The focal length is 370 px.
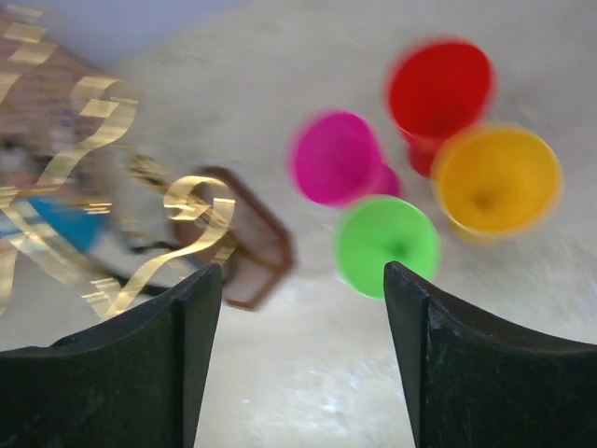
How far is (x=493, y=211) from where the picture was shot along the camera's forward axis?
349mm

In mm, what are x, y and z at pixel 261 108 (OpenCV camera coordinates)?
(-64, -177, 539)

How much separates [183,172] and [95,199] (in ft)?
0.747

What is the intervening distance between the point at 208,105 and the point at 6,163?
31.4cm

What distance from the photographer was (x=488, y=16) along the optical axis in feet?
1.418

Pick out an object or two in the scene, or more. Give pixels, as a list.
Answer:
- green glass (387, 245)

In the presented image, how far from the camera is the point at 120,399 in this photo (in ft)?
0.220

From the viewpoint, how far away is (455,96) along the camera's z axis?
0.319 meters

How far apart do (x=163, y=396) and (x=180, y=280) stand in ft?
1.663

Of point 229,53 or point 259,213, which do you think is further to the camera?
point 229,53

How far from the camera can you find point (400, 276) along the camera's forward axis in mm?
124

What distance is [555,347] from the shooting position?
63 millimetres

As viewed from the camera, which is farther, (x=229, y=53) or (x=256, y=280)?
(x=229, y=53)

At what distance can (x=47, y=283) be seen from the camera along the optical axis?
677mm

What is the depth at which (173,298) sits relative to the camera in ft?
0.341

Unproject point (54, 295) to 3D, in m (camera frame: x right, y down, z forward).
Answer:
(-0.461, 0.122, 0.667)

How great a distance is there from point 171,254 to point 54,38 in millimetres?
590
